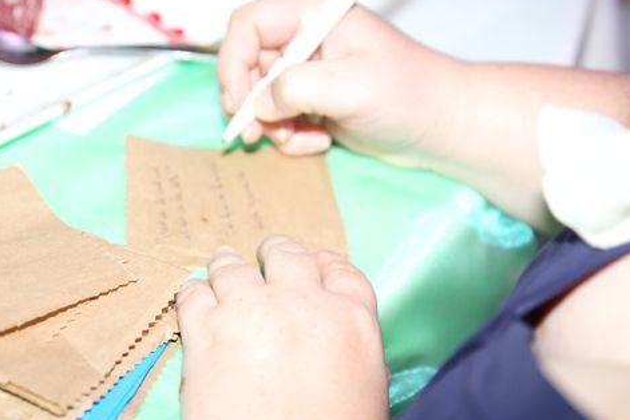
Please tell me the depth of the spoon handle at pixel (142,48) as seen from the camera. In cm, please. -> Close to 71.4 centimetres.
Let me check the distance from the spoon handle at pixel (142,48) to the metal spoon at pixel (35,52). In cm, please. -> approx 5.9 centimetres
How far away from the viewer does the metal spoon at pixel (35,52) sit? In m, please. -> Looks like 0.705 metres.
